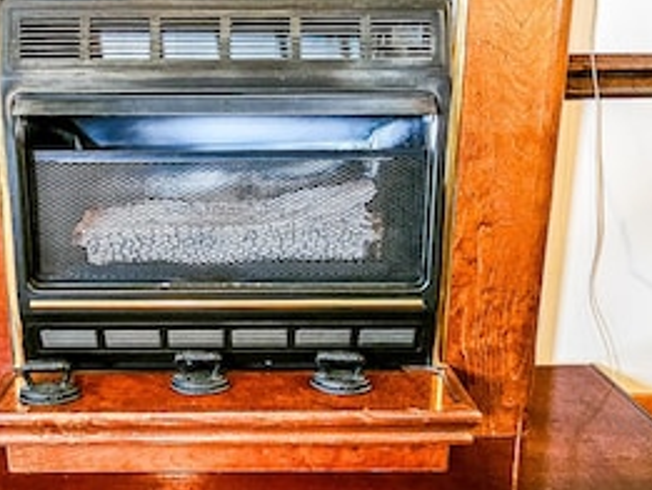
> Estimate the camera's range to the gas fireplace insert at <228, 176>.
1162 mm.
